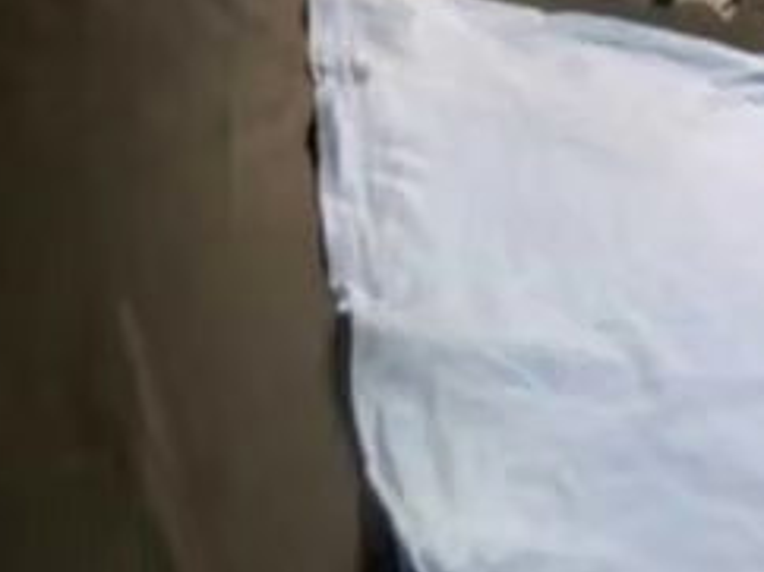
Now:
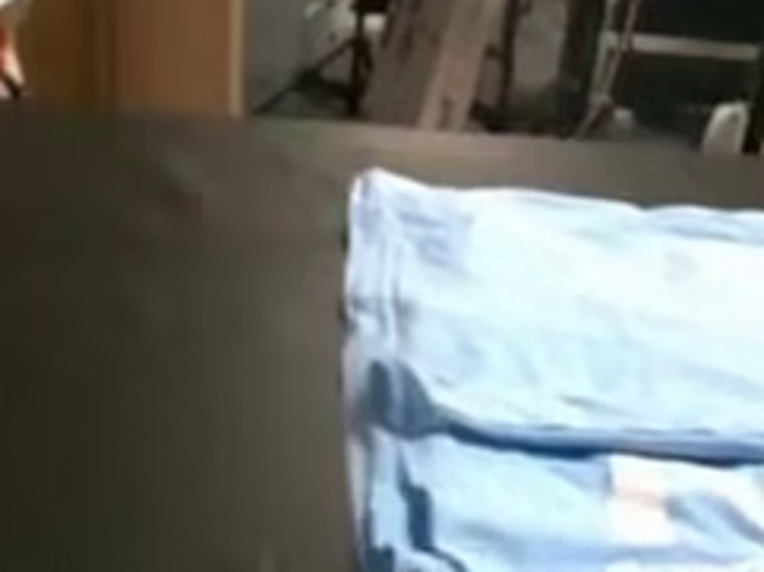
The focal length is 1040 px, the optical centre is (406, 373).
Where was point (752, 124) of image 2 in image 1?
out of view
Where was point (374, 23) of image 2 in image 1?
out of view
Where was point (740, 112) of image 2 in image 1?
out of view
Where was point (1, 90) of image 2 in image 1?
out of view
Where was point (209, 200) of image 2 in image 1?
out of view
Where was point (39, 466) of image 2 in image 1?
out of view
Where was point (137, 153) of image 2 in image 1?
out of view
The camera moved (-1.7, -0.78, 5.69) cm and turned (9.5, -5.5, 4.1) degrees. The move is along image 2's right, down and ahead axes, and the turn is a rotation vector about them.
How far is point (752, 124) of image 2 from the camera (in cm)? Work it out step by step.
Same point in image 1: out of view, so can't triangulate
Depth ≈ 242.4 cm
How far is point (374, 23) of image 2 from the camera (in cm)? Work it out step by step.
Same point in image 1: out of view, so can't triangulate
Depth ≈ 361.7 cm
